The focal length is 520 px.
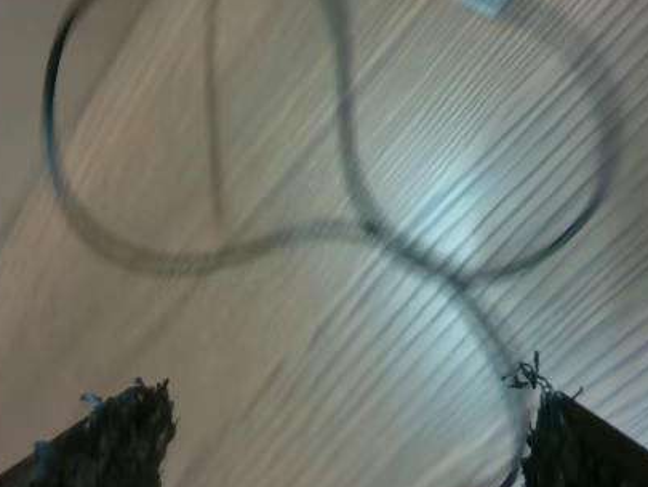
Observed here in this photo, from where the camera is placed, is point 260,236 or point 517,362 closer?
point 517,362

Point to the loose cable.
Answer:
(357,229)

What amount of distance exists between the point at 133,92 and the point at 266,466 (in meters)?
0.29

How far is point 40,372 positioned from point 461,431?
1.176 feet

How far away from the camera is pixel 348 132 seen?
0.33m

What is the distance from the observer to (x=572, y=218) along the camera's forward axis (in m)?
0.28

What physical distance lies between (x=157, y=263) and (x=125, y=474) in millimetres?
335

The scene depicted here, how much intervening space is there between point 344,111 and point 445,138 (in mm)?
68

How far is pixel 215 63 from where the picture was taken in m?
0.37

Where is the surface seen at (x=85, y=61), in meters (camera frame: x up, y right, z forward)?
(0.136, -0.177, 0.393)

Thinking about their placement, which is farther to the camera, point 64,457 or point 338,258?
point 338,258

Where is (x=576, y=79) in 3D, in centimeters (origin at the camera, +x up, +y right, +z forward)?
(9.1, 14.0, 27.5)

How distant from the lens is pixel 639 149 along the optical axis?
0.27 m

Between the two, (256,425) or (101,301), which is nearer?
(256,425)

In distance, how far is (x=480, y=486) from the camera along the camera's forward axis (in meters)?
0.32

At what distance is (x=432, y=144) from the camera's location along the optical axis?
0.31 meters

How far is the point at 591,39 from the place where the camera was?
0.27 m

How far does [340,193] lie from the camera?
33.8 centimetres
